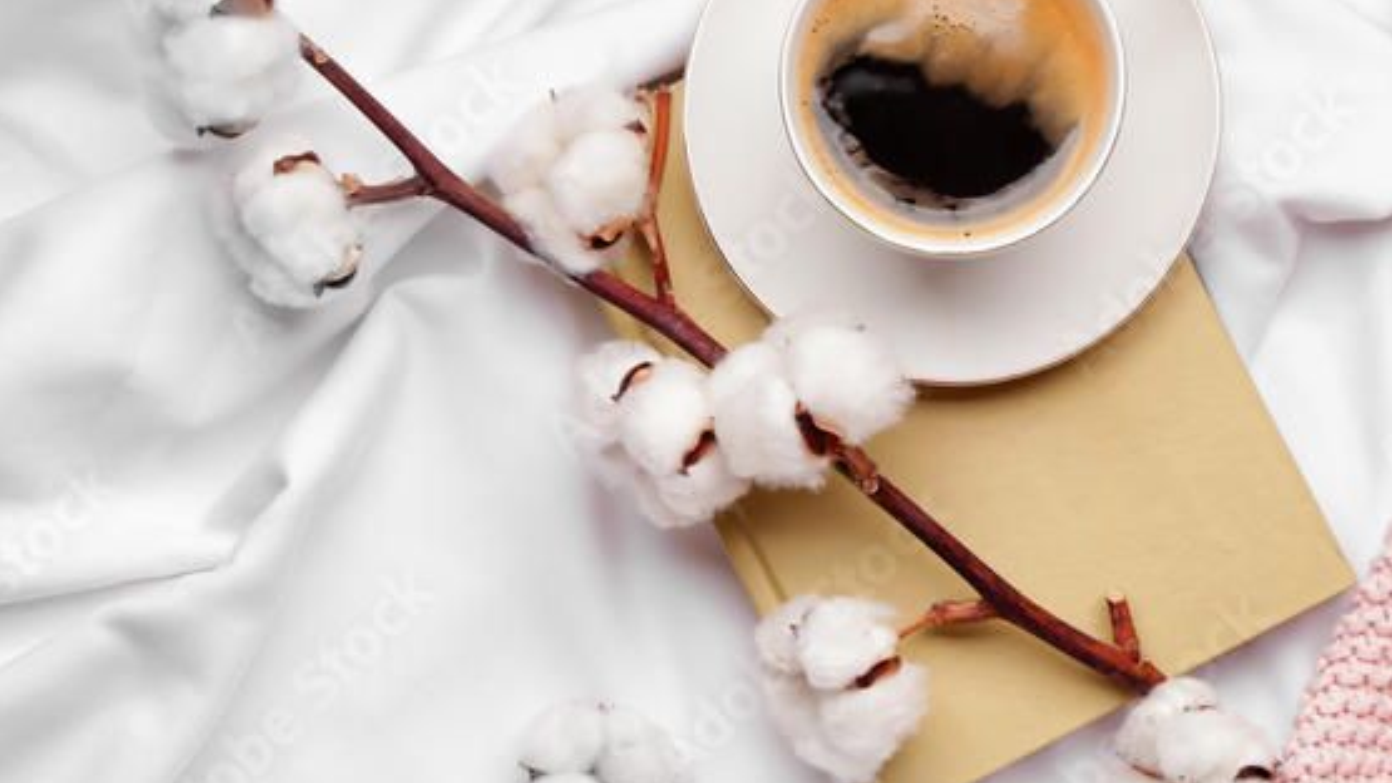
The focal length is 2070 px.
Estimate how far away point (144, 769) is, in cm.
57.2
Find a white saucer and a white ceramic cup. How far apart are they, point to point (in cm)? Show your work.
White saucer: pixel (969, 289), depth ≈ 56.9 cm
White ceramic cup: pixel (1039, 46), depth ≈ 55.5 cm
Difference in the image plane ≈ 6.8 cm
Depth difference = 56.9 - 55.5 = 1.4 cm
Straight-line distance = sqrt(difference in the image plane^2 + depth difference^2) = sqrt(6.8^2 + 1.4^2) = 6.9 cm
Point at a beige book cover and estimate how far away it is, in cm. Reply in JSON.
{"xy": [1039, 515], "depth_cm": 58.4}
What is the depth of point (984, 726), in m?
0.58
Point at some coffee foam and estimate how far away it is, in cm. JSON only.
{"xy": [969, 46], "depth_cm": 55.7}
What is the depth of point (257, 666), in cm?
58.6
